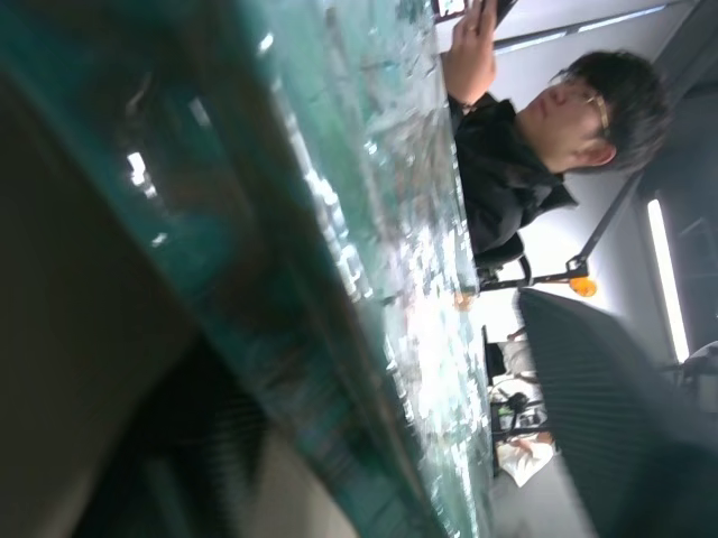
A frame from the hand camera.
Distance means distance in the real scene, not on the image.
The distance of pixel (x=215, y=82) from pixel (x=550, y=99) is about 97.6 cm.
The estimated depth of pixel (x=344, y=49) from the camera is 7.1 cm.
From the viewpoint of this photo, pixel (x=550, y=99) is 88.4 cm away.
